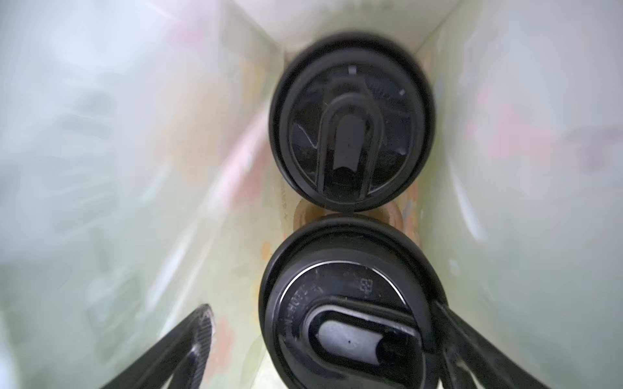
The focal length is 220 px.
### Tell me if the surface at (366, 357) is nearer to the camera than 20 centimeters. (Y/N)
Y.

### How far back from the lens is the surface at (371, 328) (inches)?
3.5 inches.

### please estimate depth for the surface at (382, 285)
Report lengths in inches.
3.4 inches.

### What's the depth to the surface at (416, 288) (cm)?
8.8 centimeters.

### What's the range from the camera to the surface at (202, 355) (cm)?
8.7 centimeters.

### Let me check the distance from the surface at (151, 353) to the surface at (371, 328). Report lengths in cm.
7.4 centimeters.

